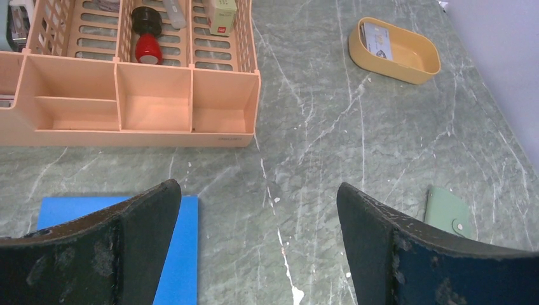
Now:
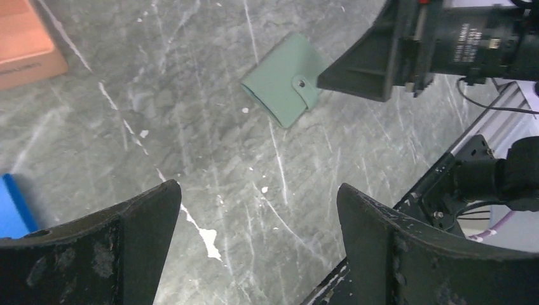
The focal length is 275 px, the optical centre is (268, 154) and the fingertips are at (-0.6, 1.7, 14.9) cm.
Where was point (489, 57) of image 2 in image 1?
out of view
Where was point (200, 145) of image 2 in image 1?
[310, 221]
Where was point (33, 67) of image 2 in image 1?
[237, 139]
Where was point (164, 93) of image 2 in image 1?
[297, 177]
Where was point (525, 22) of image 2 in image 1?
out of view
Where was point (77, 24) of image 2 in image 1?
[260, 122]
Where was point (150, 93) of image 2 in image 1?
[288, 175]
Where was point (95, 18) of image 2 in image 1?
[271, 121]
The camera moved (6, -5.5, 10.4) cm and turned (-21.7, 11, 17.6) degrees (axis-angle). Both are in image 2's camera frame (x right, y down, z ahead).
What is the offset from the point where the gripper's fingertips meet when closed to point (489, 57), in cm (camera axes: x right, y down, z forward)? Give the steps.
Same point in image 1: out of view, so can't triangulate
Estimated depth ≈ 22.0 cm
Right of the camera ≈ 17.9 cm
Down from the camera ≈ -7.9 cm
From the fingertips = (right, down, depth) - fingertips = (17.9, -7.9, 22.0) - (-0.6, 1.7, 14.9) = (18.5, -9.6, 7.1) cm
Would the fingertips close on that exact spot? no
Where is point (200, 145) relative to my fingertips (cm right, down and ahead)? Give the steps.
Same point in image 1: (310, 221)
Lens distortion: small
Without the rotation = (310, 221) rotated by (21.7, -11, -17.6) degrees = (259, 109)
Shift in x = 259 - 200 = 59 px
Pixels from centre = 259 - 268 = -9 px
Depth = (focal length × move right - pixels from centre × move ahead) / shift = (275 × 6 - (-9) × 10.4) / 59 = (1650 - (-93.6)) / 59 = 1743.6 / 59 = 29.6 cm
Right of the camera = (x - centre x) × depth / focal length = (200 - 268) × 29.6 / 275 = -7.3 cm
Down from the camera = (y - centre y) × depth / focal length = (145 - 154) × 29.6 / 275 = -1.0 cm
From the fingertips = (right, down, depth) - fingertips = (-7.3, -1.0, 29.6) - (-0.6, 1.7, 14.9) = (-6.7, -2.7, 14.7) cm
Would the fingertips close on that exact spot? no
